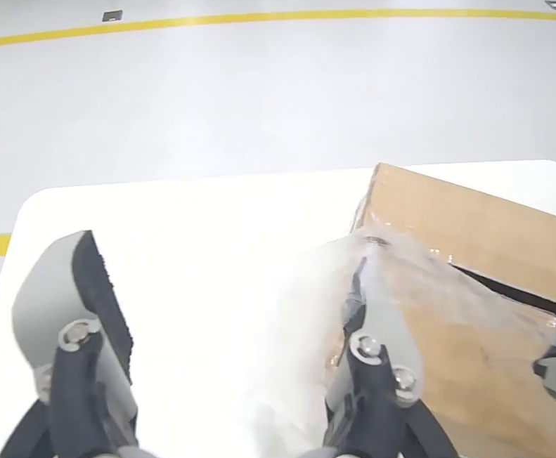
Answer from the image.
- Estimate depth: the spot at <273, 401>.
- 40.8 centimeters
- Looking at this photo, would you say the spot at <302, 159> is nearer to the camera than the spot at <491, 164>? Yes or no?
- no
- Depth of the spot at <208, 268> from the viewer?
- 49.8 centimeters
- Tell me the distance between the camera and the spot at <96, 397>.
- 7.2 centimeters
